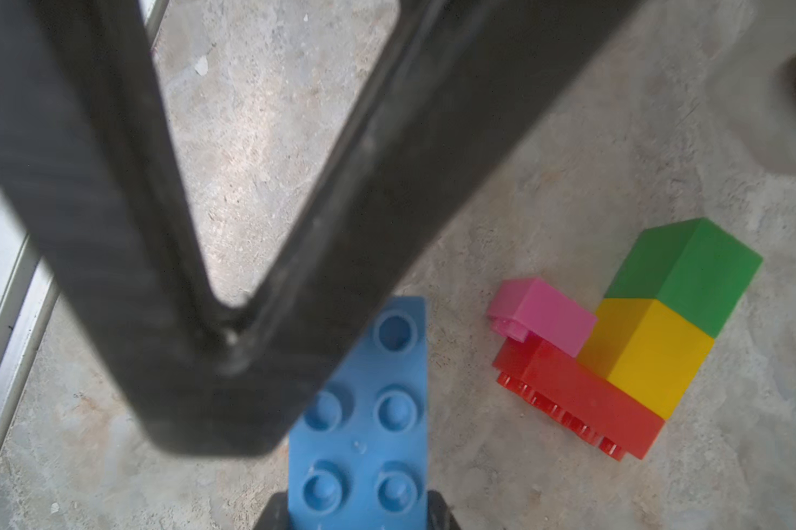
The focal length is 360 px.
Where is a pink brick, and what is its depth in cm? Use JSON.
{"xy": [532, 306], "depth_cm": 15.9}
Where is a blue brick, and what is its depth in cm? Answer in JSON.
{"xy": [359, 435], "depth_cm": 8.6}
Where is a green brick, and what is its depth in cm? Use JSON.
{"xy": [687, 265], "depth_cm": 15.7}
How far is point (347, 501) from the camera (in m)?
0.084
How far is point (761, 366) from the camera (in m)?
0.199
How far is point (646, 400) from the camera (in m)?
0.159
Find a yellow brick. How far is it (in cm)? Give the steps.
Location: (644, 349)
Edge pixels: (617, 386), (669, 308)
Span in the image = √((669 − 617)² + (386 − 308)²) = 94 px
Physical span ≈ 3.8 cm
Depth = focal length × physical span ÷ span in the image = 360 × 3.8 ÷ 94 = 14.6 cm
